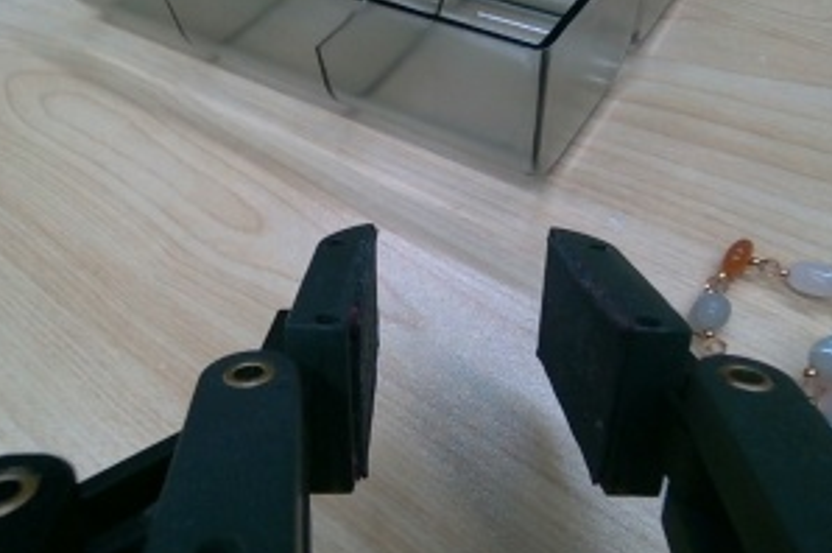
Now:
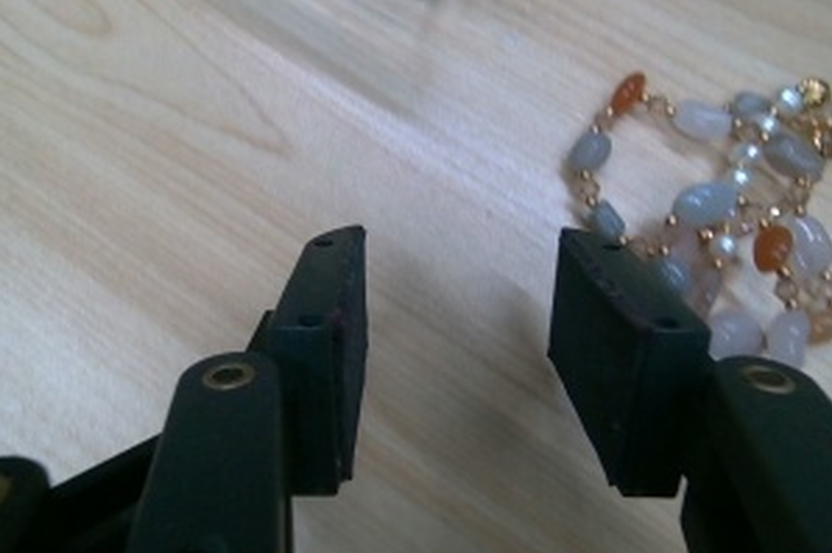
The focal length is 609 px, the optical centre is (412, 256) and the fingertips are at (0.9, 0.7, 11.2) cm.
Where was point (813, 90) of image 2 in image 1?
out of view
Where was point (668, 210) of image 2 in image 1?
[805, 366]
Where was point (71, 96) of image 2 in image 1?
[226, 281]
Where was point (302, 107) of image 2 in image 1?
[431, 287]
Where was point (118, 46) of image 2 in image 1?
[269, 240]
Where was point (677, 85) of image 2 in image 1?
[785, 251]
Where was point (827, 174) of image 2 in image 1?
out of view
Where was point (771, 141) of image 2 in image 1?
out of view
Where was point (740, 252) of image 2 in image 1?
out of view
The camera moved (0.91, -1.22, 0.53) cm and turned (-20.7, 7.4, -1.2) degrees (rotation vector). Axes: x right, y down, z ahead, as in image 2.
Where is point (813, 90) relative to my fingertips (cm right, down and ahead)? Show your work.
Match in image 1: out of view, so can't triangulate
Estimated depth ≈ 12.3 cm
Right of the camera = (x − centre x) × depth ÷ focal length = (813 − 412) × 12.3 ÷ 609 = 8.1 cm
Down from the camera = (y − centre y) × depth ÷ focal length = (90 − 256) × 12.3 ÷ 609 = -3.4 cm
From the fingertips = (right, down, depth) − fingertips = (8.1, -3.4, 12.3) − (0.9, 0.7, 11.2) = (7.2, -4.1, 1.1) cm
Between the fingers? no
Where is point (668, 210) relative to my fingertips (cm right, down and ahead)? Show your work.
Match in image 1: (805, 366)
Lens distortion: small
Corrected for the turn = (805, 366) rotated by (20.7, -7.4, 1.2) degrees = (701, 150)
Shift in y = 150 − 210 = -60 px
Pixels from centre = 150 − 256 = -106 px
Depth = (focal length × move down − pixels from centre × move ahead) ÷ shift = (609 × (-1.22) − (-106) × 0.53) ÷ (-60) = (-742.98 − (-56.18)) ÷ (-60) = -686.8 ÷ (-60) = 11.4 cm
Right of the camera = (x − centre x) × depth ÷ focal length = (668 − 412) × 11.4 ÷ 609 = 4.8 cm
Down from the camera = (y − centre y) × depth ÷ focal length = (210 − 256) × 11.4 ÷ 609 = -0.9 cm
From the fingertips = (right, down, depth) − fingertips = (4.8, -0.9, 11.4) − (0.9, 0.7, 11.2) = (3.9, -1.6, 0.2) cm
Between the fingers? maybe
